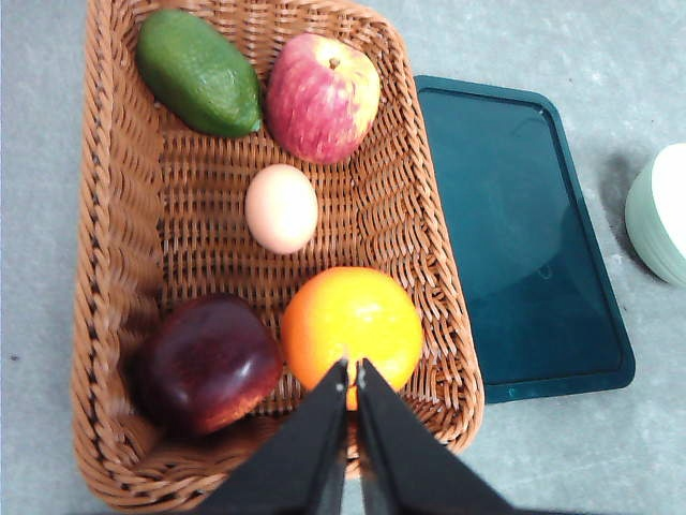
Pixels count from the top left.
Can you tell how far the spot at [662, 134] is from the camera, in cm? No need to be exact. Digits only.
53
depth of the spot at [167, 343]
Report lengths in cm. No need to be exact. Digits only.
22
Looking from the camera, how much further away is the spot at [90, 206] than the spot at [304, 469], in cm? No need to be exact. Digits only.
15
